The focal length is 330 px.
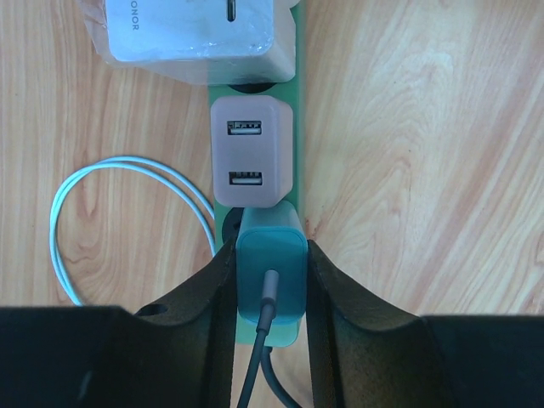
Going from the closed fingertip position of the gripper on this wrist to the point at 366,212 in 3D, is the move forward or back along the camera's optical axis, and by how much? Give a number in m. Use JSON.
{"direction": "forward", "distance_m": 0.049}

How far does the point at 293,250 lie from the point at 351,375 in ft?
0.184

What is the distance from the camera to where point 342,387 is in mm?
73

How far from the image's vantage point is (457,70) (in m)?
0.169

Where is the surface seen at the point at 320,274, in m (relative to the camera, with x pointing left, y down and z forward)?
(-0.013, 0.021, 0.104)

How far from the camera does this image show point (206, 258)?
228 millimetres

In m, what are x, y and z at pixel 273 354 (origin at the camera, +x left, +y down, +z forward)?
(0.003, 0.107, 0.238)

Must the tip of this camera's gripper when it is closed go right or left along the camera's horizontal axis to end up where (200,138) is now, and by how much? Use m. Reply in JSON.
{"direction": "left", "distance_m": 0.047}

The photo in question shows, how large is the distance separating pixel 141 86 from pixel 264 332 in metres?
0.171

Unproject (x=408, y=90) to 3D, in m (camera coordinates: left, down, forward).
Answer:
(-0.070, -0.062, 0.176)

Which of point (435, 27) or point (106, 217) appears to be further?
point (106, 217)

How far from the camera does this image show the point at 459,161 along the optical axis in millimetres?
180

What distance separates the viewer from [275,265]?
12.0 cm

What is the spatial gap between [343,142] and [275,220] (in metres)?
0.086

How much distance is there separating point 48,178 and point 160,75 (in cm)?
11.6

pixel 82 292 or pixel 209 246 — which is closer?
pixel 209 246

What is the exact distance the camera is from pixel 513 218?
18.2 centimetres

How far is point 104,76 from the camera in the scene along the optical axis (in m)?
0.207

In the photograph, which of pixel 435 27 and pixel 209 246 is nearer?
pixel 435 27

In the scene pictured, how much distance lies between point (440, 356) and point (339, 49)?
174 millimetres

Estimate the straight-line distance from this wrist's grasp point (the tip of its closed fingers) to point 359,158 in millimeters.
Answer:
79

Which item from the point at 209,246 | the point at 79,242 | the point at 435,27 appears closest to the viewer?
the point at 435,27

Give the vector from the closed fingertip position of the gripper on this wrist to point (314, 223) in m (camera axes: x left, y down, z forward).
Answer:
(-0.024, -0.010, 0.057)

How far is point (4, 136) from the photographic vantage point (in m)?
0.234

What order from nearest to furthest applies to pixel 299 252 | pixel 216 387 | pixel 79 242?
pixel 216 387
pixel 299 252
pixel 79 242

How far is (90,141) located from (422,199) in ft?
0.706

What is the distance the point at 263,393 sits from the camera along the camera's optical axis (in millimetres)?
249
